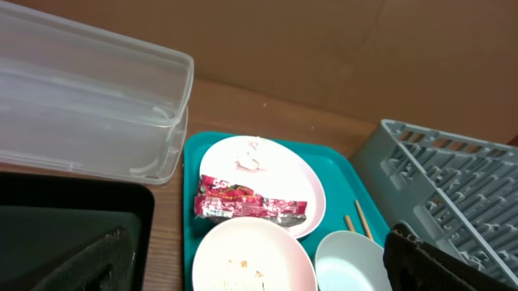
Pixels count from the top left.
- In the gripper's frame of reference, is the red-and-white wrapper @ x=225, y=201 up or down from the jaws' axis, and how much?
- Down by 11.2 cm.
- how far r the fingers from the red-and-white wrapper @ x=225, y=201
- About 20.3 cm.
